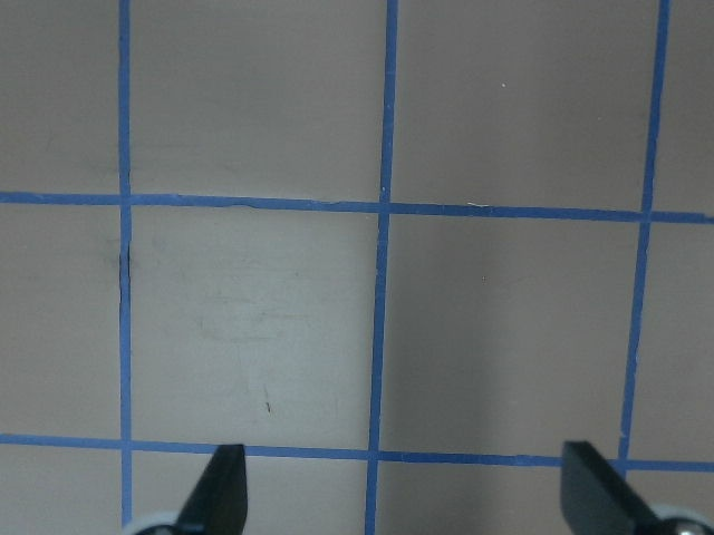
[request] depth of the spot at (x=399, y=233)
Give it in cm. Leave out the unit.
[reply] 48.0
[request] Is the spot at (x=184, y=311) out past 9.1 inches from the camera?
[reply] yes
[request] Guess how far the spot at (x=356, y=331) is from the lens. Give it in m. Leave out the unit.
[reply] 0.490
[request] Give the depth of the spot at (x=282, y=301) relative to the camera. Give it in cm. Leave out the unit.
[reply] 48.8
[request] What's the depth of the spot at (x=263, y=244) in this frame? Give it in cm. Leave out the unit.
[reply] 48.3
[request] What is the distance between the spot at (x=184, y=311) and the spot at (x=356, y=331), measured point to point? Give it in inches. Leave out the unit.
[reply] 6.5
